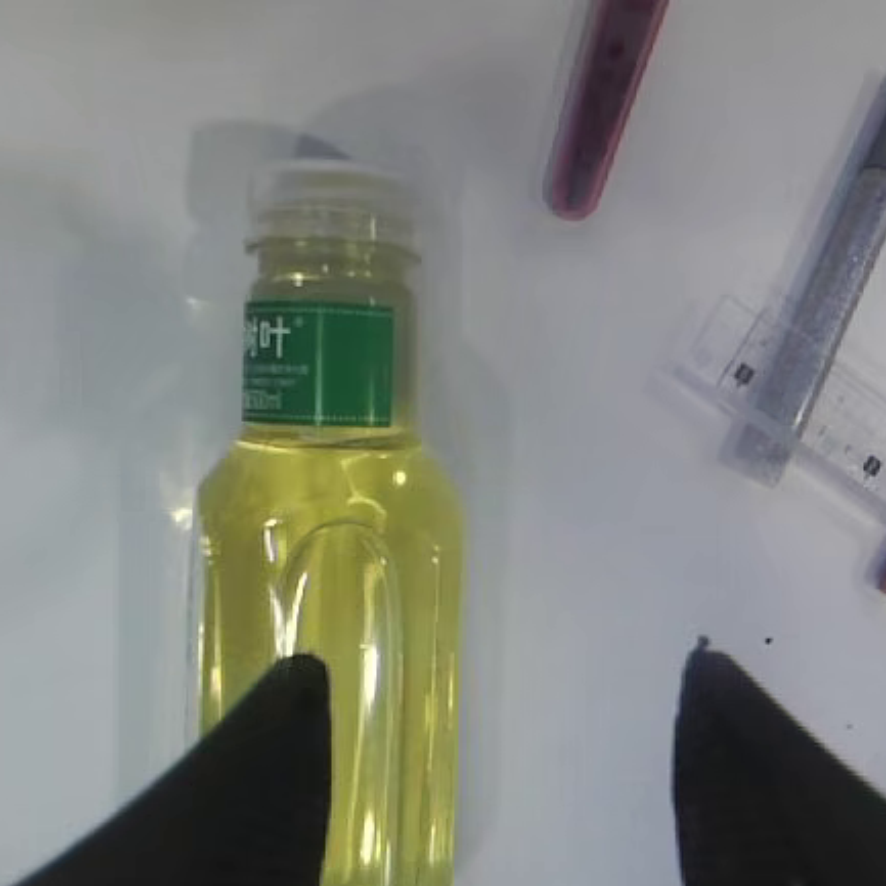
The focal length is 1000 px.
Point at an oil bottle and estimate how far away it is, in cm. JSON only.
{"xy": [326, 616], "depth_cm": 23.2}
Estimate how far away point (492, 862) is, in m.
0.29
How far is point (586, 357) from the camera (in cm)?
28.7
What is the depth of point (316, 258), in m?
0.22
